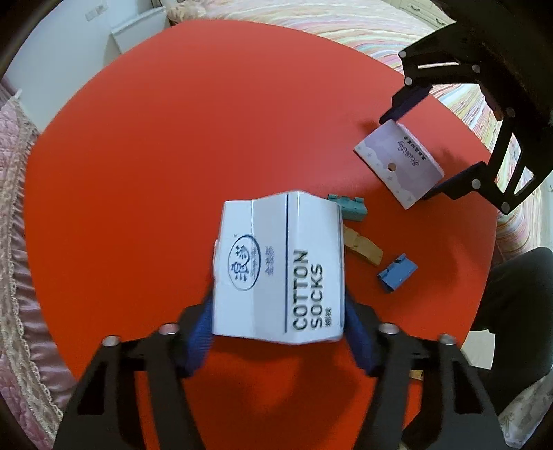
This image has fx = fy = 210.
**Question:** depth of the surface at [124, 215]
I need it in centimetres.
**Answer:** approx. 13.5 cm

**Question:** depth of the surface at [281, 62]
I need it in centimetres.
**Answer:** approx. 19.2 cm

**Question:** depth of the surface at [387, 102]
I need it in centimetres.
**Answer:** approx. 17.5 cm

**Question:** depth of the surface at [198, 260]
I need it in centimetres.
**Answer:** approx. 12.7 cm

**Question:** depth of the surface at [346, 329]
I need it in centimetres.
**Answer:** approx. 9.0 cm

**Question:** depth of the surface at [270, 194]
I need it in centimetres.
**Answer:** approx. 14.1 cm

